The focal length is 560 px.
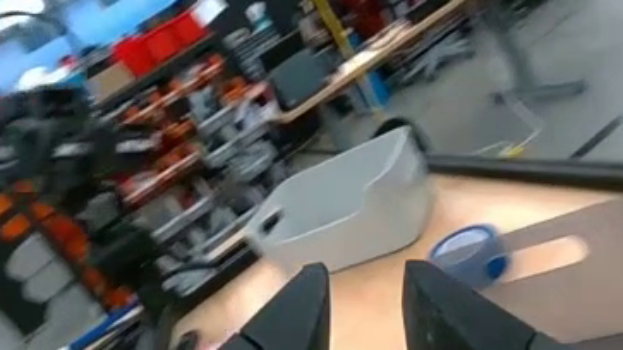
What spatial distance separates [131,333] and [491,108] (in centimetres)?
324.1

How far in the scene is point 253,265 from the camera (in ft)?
2.510

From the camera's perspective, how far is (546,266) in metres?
0.410

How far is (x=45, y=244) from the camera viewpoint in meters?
2.698

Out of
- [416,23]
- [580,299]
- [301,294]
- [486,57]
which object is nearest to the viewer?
[301,294]

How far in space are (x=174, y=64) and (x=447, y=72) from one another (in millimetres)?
3247

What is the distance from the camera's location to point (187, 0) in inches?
177.76

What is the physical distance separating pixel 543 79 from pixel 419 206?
3302mm

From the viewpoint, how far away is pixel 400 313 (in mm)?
464

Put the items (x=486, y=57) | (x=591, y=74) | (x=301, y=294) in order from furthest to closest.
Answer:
(x=486, y=57)
(x=591, y=74)
(x=301, y=294)

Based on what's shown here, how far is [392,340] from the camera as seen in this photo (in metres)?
0.437

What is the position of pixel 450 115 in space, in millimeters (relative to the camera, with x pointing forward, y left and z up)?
(3920, -977, 414)

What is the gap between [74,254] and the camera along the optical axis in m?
2.688

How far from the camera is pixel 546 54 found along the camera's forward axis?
392.8 cm

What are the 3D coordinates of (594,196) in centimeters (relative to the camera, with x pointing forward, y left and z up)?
(45.5, -23.3, -1.8)

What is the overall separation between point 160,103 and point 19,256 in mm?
1102

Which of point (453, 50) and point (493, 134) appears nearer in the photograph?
point (493, 134)

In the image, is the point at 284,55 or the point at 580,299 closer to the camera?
the point at 580,299

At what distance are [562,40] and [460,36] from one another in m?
1.503

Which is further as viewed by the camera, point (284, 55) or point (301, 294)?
point (284, 55)

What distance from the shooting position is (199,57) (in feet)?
8.162

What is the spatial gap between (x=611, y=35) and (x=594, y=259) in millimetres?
3791

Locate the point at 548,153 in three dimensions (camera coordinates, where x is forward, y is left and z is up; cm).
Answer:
(262.0, -111.8, 10.0)
